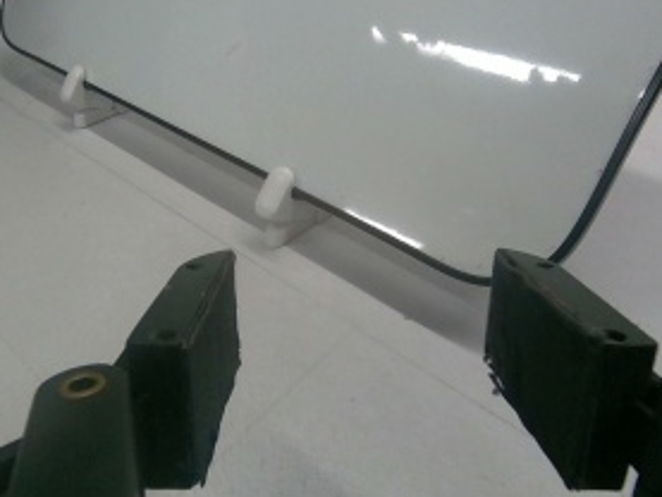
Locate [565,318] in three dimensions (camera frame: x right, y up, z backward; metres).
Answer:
(0.035, -0.011, -0.078)

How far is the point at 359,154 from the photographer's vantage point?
208 millimetres

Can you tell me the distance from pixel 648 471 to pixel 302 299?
15.4 centimetres

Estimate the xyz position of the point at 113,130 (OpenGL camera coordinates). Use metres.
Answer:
(-0.133, 0.072, -0.314)

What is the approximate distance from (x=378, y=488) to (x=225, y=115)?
0.173m

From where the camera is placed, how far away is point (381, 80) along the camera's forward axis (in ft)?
0.676

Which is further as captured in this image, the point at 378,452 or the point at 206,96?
the point at 206,96

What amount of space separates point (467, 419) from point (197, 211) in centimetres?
15.8

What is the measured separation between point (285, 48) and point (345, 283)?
4.20 inches

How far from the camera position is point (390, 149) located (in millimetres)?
201

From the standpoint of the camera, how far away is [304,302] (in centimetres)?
21.2

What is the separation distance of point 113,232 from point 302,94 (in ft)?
0.360

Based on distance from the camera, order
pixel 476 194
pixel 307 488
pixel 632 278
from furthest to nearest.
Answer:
pixel 632 278, pixel 476 194, pixel 307 488

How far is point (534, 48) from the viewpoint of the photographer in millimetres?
179

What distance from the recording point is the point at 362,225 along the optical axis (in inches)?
8.08

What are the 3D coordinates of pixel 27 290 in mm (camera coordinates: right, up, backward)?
(-129, -18, -216)

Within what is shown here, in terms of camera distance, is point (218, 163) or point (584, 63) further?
point (218, 163)

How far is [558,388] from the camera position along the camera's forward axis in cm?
7.9

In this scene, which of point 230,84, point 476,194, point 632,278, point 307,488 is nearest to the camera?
point 307,488

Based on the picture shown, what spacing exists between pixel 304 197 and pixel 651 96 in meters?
0.125

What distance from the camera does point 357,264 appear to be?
22.9 cm

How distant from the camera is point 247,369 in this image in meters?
0.188

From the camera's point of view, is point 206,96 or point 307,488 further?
point 206,96
